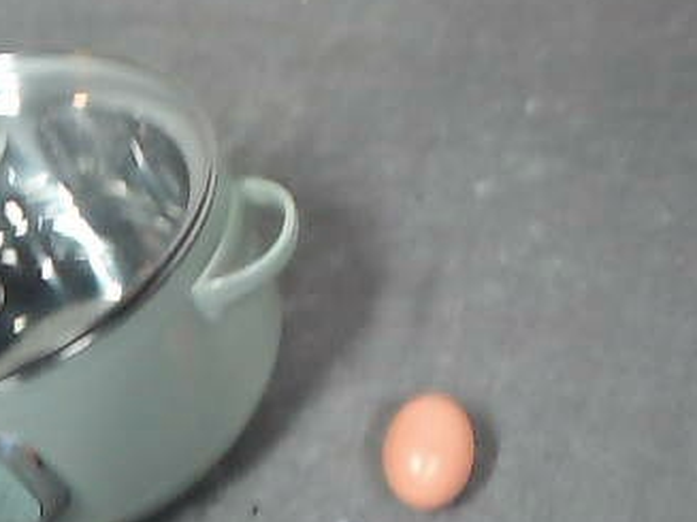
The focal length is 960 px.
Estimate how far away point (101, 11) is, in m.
0.81
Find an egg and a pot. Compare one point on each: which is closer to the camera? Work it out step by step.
Egg: at (427, 446), depth: about 43.6 cm
Pot: at (13, 337), depth: about 52.7 cm
Comparison: 43.6 < 52.7
Closer to the camera: egg
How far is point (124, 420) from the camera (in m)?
0.41
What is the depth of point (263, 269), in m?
0.41
